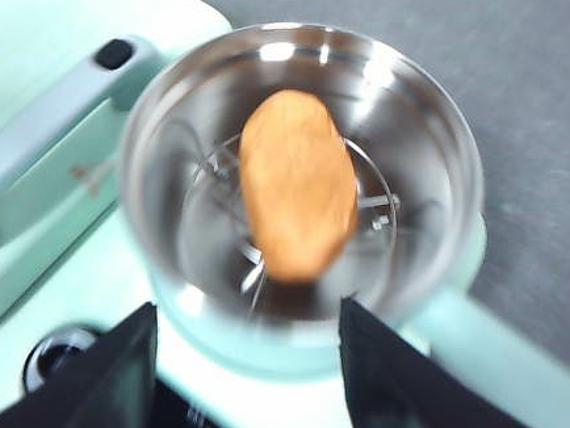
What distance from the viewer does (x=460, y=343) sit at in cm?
25.1

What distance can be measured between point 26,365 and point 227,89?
0.529ft

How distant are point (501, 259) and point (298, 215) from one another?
196 millimetres

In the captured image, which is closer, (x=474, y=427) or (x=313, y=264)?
(x=474, y=427)

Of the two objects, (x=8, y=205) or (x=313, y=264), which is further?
(x=8, y=205)

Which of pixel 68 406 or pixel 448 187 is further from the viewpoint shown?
pixel 448 187

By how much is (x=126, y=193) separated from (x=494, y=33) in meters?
0.353

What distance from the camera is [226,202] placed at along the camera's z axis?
28.3 centimetres

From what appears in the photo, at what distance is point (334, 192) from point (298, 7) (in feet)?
0.897

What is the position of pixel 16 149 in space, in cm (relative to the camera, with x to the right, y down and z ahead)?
(-12.1, -2.9, 26.0)

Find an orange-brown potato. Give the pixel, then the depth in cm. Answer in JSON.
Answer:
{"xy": [298, 184], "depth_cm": 24.8}

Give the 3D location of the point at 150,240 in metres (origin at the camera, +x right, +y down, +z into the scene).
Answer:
(-0.053, 0.011, 0.233)

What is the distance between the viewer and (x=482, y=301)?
0.376 metres

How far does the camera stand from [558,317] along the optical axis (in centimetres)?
37.6

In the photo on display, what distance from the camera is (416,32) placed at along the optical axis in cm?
46.8

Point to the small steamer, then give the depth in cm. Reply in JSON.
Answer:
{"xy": [419, 154], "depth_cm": 27.2}

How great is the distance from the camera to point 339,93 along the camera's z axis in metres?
0.285

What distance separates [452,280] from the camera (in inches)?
10.35

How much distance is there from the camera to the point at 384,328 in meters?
0.109
